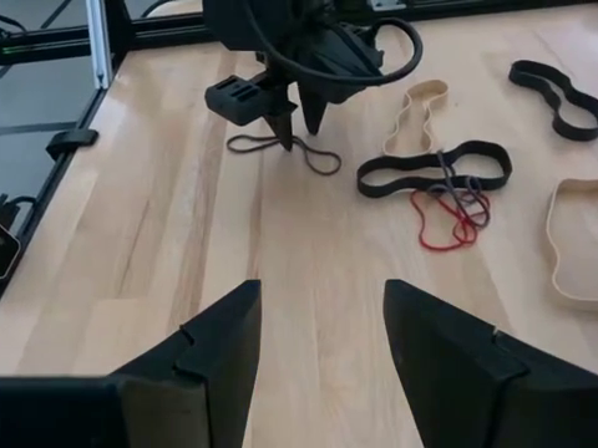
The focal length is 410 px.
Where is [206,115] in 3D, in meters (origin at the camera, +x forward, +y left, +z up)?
(0.499, 0.116, 0.136)

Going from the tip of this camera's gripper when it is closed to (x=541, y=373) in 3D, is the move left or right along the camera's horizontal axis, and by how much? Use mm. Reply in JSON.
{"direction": "right", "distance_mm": 30}

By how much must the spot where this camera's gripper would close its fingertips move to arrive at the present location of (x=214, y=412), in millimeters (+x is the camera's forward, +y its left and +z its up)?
(-48, 19, -10)

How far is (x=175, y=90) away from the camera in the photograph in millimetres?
545

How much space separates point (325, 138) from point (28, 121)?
2.23 meters

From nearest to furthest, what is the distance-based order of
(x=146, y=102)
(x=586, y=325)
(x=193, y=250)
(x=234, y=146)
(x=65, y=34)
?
(x=586, y=325)
(x=193, y=250)
(x=234, y=146)
(x=146, y=102)
(x=65, y=34)

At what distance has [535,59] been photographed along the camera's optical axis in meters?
0.52

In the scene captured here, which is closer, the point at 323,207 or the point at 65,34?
the point at 323,207

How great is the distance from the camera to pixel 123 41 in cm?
61.5

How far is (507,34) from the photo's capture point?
1.857 feet

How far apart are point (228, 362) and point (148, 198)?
37.4 cm

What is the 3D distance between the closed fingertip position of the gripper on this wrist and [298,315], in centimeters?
21.0

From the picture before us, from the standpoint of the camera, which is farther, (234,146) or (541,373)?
(234,146)

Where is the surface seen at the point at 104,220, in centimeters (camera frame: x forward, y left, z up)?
(39.4, 19.5, 0.3)

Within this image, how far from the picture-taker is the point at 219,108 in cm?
34.7

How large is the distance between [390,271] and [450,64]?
13.24 inches

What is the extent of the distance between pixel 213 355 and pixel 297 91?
1.394 ft

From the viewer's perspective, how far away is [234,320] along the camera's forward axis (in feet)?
0.26

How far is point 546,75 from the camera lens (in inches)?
18.80

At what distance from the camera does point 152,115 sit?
509mm

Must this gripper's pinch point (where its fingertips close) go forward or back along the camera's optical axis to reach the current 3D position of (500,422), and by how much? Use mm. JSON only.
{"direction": "back", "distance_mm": 50}

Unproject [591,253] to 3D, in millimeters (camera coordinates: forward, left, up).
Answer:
(328, -232, -23)

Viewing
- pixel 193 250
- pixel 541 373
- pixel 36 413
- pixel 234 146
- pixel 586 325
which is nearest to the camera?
pixel 36 413

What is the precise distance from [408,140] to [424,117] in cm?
4.3

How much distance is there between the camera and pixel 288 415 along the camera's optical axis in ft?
0.87

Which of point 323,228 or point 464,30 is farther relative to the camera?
point 464,30

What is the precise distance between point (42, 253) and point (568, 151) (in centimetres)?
52.1
